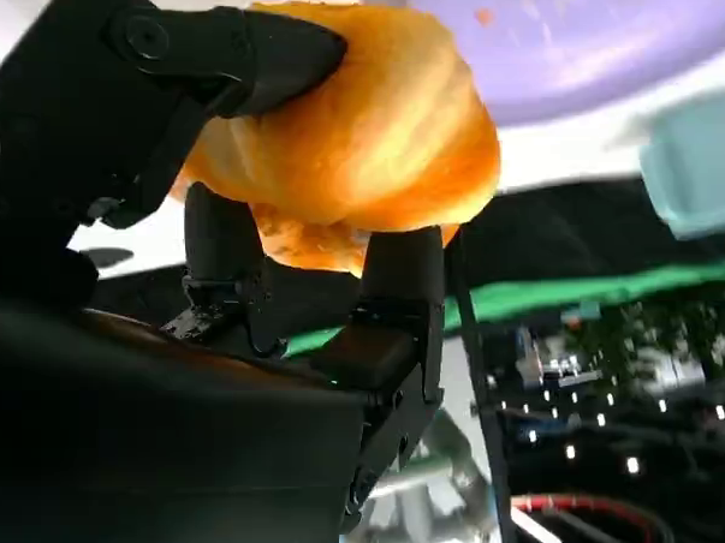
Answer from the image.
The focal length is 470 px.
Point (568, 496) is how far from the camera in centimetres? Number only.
467
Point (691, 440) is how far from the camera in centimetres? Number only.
422
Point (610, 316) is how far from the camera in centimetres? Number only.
385
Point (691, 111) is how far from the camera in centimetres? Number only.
37
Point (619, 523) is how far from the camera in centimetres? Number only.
433
